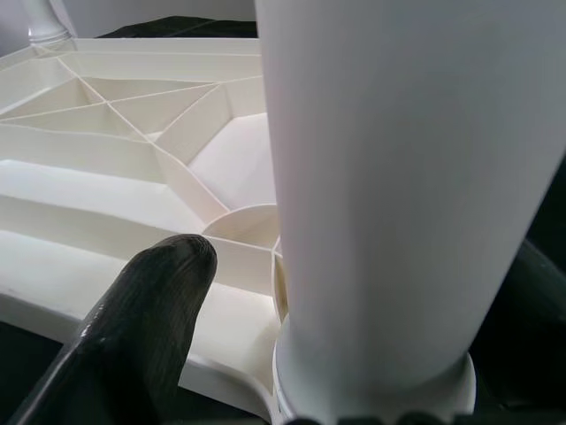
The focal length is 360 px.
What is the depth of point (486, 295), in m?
0.06
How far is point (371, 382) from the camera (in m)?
0.06
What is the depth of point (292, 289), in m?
0.07
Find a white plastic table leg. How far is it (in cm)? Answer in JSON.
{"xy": [417, 123], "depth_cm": 4.1}
